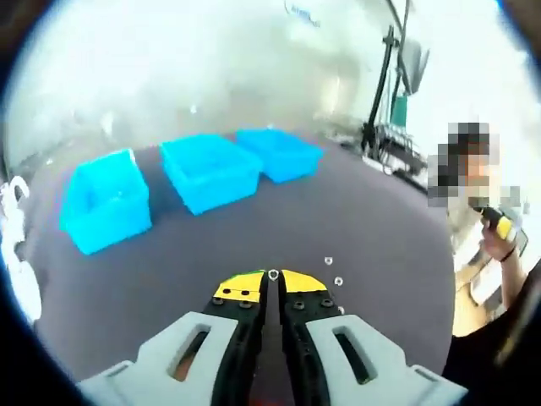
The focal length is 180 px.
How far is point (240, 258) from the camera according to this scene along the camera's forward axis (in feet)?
0.58

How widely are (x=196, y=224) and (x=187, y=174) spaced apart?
0.425ft

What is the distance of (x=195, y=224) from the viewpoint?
204mm

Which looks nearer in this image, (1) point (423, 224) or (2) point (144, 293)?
(2) point (144, 293)

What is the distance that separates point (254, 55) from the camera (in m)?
0.44

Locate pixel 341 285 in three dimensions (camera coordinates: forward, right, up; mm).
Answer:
(167, 71, -96)

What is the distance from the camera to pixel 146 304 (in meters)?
0.11

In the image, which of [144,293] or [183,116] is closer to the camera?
[144,293]

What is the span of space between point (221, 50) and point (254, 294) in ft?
1.82

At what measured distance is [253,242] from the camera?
201 mm

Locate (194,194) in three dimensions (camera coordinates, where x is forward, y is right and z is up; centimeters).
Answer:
(20.1, -9.7, 0.2)

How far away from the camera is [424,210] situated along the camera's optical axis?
364 mm

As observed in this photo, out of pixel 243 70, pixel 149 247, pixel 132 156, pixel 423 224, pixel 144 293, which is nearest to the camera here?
pixel 144 293

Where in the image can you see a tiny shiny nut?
[273,273]

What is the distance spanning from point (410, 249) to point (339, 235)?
140mm

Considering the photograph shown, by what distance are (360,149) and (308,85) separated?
0.36 m

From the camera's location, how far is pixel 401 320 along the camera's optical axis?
12.5 cm

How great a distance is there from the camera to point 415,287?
16.4cm

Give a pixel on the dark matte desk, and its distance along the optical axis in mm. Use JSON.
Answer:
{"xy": [355, 211], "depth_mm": 294}
